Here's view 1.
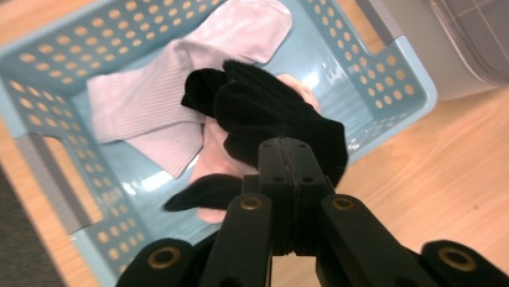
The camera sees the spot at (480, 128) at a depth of 308 mm.
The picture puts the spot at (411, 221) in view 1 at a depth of 291 mm.
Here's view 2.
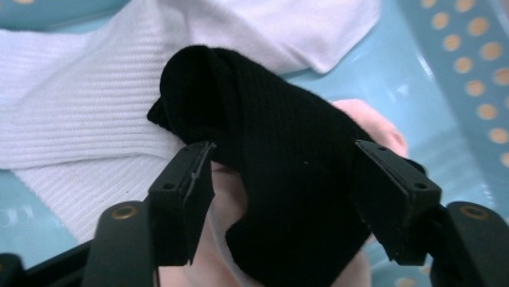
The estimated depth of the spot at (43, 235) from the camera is 128 mm.
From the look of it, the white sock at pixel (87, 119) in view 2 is 118 mm from the camera.
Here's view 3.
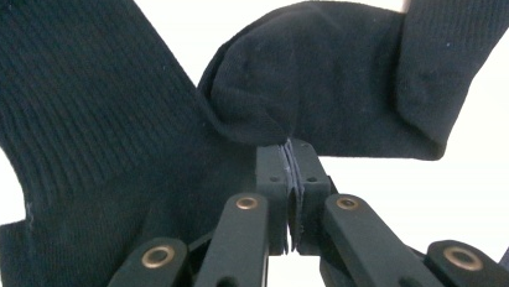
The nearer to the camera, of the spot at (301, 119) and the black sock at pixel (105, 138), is the black sock at pixel (105, 138).
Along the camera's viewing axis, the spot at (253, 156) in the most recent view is 107 mm out.
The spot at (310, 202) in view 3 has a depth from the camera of 76 mm.
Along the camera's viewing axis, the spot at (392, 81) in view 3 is 123 mm out.
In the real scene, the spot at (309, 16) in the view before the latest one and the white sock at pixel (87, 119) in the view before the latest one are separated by 121 mm, point to point.
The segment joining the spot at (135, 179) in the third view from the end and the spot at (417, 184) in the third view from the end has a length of 301 mm.
